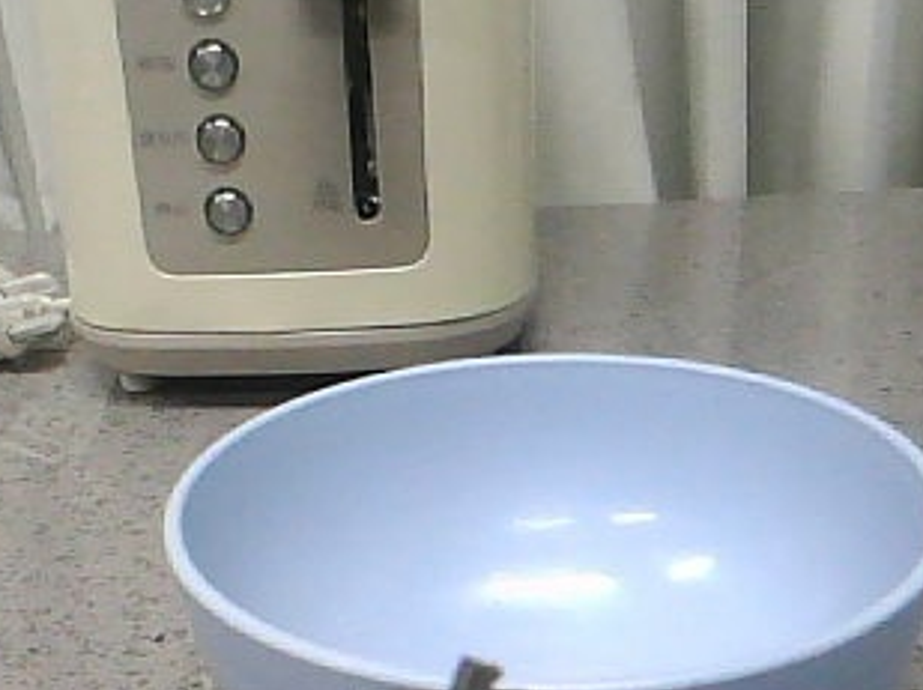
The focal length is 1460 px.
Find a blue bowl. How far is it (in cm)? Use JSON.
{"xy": [688, 554], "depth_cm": 30.7}
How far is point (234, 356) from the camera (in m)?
0.443
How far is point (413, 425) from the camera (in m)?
0.312
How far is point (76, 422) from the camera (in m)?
0.454
